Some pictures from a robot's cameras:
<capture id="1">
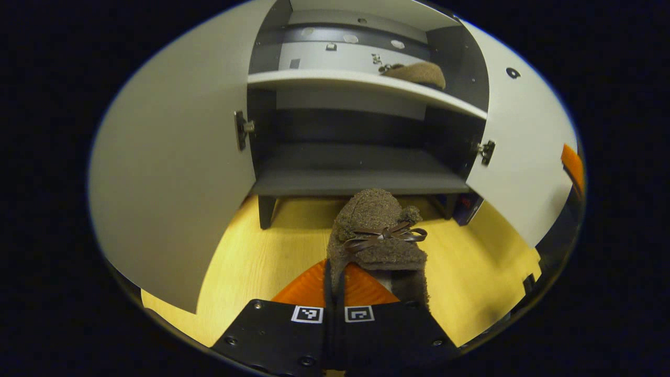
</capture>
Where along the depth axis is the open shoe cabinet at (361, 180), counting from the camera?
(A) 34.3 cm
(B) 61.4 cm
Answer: A
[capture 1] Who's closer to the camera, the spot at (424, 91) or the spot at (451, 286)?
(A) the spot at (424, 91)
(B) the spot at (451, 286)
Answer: A
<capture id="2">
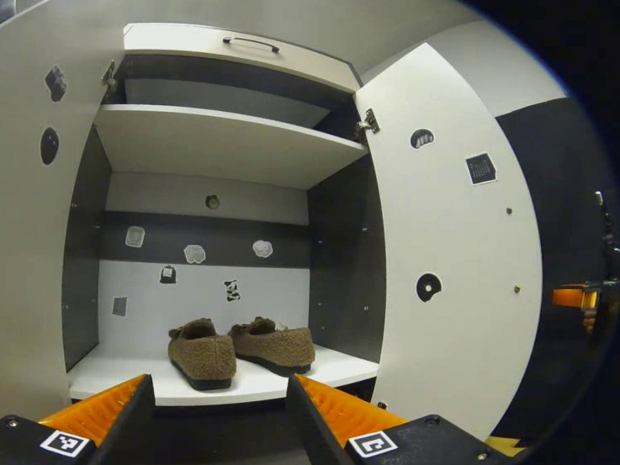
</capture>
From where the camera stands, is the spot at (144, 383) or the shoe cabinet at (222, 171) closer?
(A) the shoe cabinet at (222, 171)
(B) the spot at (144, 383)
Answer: B
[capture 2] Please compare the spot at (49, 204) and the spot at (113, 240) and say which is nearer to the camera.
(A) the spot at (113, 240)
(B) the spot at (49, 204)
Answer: B
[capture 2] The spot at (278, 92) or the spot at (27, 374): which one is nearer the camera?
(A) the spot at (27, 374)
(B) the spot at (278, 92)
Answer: A
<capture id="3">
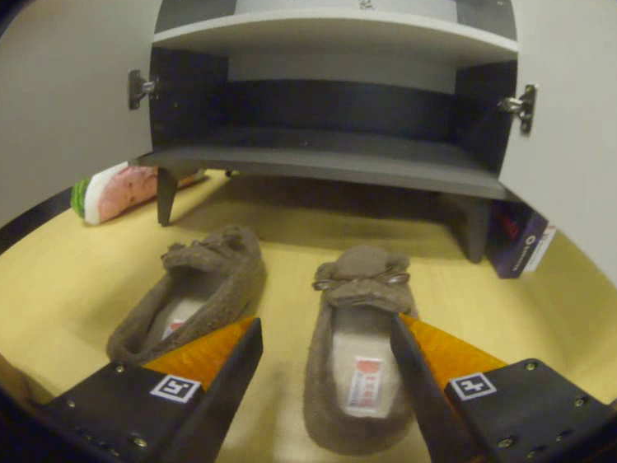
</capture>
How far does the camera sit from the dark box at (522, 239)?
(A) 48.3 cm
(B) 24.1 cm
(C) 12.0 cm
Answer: B
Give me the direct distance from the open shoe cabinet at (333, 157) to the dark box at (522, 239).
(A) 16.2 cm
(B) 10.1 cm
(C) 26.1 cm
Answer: C
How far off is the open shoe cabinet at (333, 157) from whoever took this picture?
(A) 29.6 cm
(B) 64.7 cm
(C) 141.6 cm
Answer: A
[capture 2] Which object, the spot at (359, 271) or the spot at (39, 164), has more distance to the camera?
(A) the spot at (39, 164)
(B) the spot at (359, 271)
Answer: B
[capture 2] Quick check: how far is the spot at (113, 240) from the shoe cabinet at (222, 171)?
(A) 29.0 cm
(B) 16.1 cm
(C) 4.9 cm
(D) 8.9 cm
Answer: A
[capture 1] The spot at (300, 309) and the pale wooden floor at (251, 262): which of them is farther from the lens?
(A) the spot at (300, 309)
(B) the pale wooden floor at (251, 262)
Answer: B
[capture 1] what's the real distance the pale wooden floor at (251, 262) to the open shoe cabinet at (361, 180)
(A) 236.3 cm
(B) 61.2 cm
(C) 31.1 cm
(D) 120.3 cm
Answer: C
